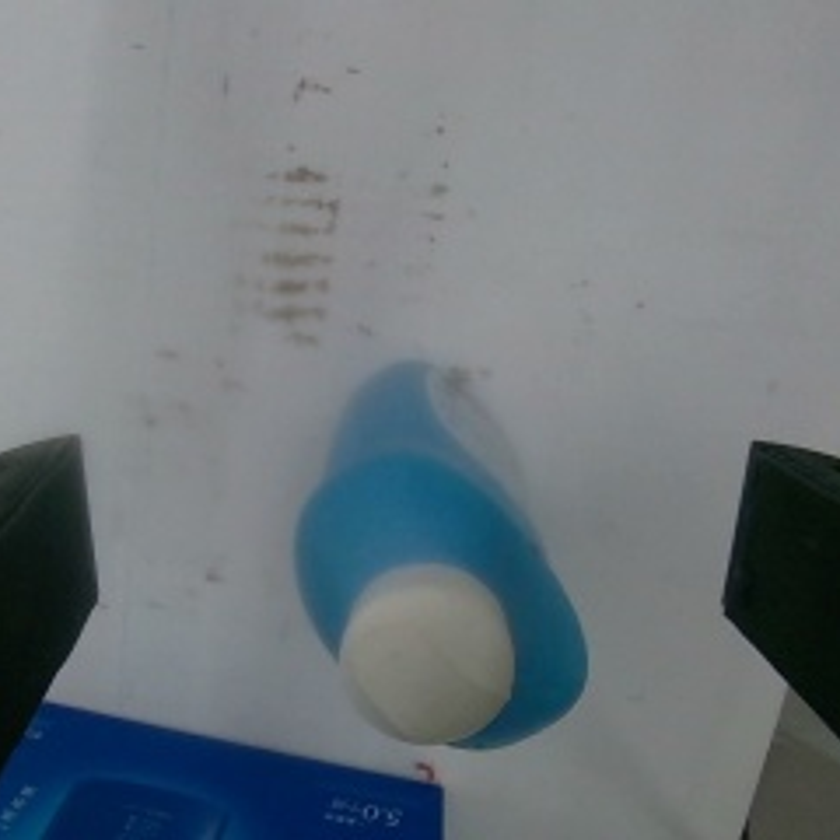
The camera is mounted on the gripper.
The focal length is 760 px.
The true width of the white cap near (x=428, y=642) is 3 cm.
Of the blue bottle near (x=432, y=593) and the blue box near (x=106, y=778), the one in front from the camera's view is the blue bottle.
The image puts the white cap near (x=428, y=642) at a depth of 14 cm.
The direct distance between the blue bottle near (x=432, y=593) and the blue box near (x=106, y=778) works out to 25 cm.
